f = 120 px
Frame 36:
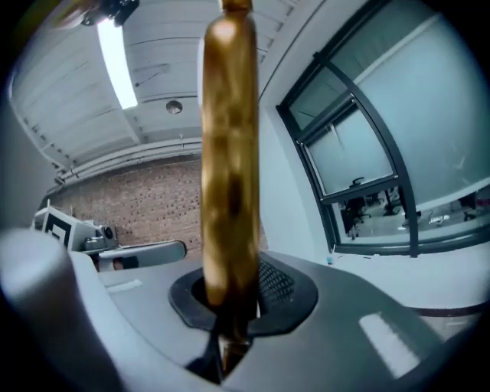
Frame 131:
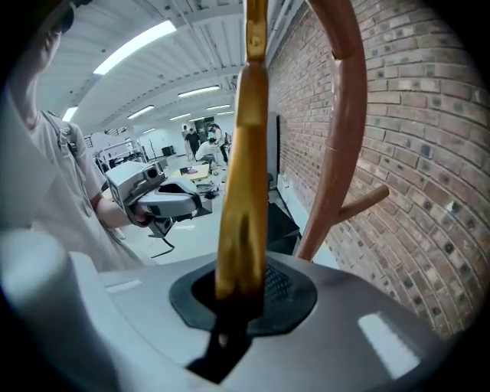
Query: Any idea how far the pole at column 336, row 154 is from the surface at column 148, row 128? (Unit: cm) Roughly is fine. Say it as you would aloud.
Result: Seven hundred sixty-two centimetres
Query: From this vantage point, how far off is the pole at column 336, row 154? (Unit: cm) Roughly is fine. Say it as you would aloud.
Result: Nine centimetres
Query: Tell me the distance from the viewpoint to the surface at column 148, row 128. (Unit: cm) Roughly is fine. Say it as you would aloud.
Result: Four hundred forty-five centimetres
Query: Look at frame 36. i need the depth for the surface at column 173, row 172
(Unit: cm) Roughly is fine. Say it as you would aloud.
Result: One hundred eighty-two centimetres
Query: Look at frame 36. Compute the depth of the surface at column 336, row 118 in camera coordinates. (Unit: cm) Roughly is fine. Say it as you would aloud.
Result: Eighty-seven centimetres
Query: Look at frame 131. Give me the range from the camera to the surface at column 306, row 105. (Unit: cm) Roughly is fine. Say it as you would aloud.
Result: Eighty-seven centimetres
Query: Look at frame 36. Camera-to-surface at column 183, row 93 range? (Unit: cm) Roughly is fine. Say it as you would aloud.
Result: One hundred twelve centimetres
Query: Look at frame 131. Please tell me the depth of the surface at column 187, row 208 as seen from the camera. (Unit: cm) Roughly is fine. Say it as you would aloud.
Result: Sixteen centimetres
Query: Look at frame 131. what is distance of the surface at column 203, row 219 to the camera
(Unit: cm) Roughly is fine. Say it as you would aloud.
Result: Two hundred two centimetres
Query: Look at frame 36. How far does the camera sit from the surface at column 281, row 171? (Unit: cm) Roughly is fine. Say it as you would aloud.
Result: One hundred forty centimetres
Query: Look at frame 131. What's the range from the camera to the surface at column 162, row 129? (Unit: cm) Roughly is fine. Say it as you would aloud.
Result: Four hundred sixty-three centimetres
